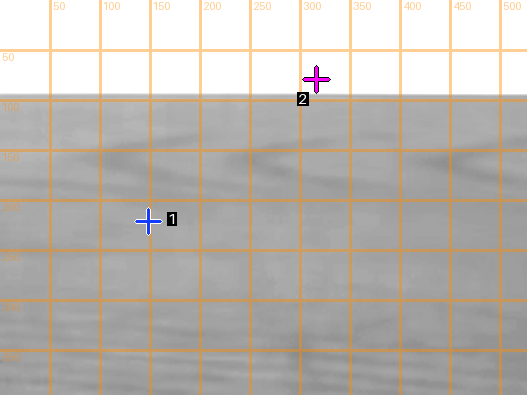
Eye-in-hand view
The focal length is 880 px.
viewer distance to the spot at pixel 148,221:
46.1 centimeters
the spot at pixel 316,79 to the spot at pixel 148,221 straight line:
20.6 centimeters
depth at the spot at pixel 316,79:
62.0 centimeters
